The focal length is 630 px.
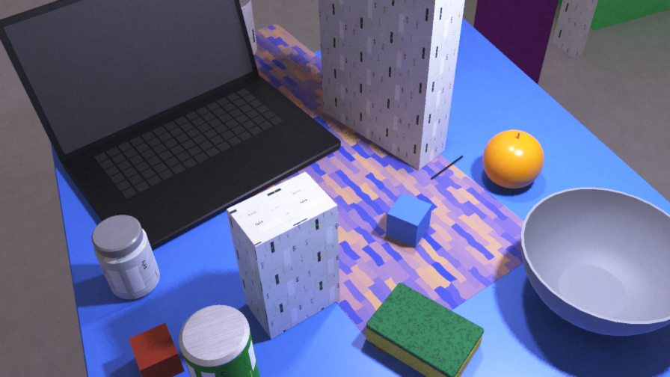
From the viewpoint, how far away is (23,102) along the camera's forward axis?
8.561 ft

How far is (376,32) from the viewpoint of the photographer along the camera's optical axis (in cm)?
82.4

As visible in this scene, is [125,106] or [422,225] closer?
[422,225]

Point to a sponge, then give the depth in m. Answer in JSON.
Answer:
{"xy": [424, 333], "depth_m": 0.685}

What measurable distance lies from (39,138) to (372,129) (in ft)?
6.304

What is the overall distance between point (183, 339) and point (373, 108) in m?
0.460

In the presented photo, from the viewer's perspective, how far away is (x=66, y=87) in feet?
2.926

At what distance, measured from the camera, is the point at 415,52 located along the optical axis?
791mm

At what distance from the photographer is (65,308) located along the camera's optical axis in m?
1.879

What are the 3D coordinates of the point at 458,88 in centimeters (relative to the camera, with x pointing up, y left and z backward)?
(16.6, -20.5, -105.1)

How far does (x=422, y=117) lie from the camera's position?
845mm

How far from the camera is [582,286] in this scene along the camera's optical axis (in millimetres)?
758

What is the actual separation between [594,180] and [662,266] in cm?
18.4

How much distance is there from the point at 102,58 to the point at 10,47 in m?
0.120

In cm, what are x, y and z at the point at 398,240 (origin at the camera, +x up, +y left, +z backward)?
(-6.7, -8.3, -81.9)

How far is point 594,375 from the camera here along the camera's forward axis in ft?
2.234

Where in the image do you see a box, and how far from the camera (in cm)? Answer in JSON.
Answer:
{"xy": [287, 252], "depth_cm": 63.9}

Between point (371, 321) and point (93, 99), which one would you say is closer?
point (371, 321)

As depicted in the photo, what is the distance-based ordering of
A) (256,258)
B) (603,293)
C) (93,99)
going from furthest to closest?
(93,99), (603,293), (256,258)

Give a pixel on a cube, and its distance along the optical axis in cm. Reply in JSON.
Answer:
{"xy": [408, 220], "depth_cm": 78.7}

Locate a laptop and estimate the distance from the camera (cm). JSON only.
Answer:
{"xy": [158, 108], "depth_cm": 98.5}
